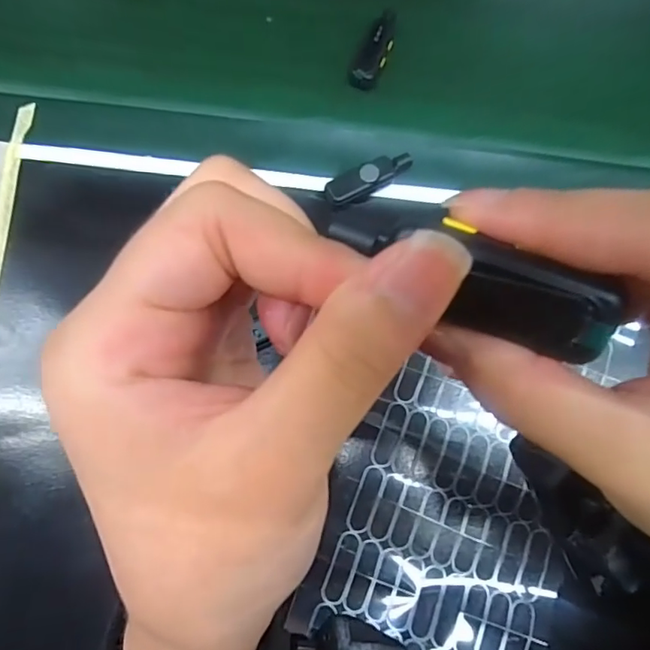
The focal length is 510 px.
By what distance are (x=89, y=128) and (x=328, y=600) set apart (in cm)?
33.5

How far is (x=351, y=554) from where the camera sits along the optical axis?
0.29 metres

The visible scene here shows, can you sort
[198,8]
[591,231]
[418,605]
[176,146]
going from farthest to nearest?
[198,8], [176,146], [418,605], [591,231]

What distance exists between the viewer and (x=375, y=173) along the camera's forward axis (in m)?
0.33

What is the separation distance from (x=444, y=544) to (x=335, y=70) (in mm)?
323

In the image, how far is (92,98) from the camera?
0.37 meters

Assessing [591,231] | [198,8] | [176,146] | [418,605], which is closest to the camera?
[591,231]

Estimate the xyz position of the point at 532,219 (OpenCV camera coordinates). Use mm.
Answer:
(37, -18, 92)

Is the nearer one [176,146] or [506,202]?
[506,202]

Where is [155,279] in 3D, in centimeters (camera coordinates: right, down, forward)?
(-2.9, -0.7, 9.0)

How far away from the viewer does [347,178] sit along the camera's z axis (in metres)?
0.33

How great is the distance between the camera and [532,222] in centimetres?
9.2

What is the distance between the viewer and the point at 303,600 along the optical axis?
0.925 feet

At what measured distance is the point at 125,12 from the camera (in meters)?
0.39

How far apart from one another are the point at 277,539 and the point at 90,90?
377 mm

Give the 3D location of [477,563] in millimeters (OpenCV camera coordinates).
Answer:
(90, 141, 292)

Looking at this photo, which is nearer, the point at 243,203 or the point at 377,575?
the point at 243,203

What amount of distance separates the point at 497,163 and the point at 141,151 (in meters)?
0.23

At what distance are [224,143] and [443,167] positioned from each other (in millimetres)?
143

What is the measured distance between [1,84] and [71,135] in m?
0.07

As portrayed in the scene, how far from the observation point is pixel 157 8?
39.1cm

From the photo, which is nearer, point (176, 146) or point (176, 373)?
point (176, 373)

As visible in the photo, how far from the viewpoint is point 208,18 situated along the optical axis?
0.39m
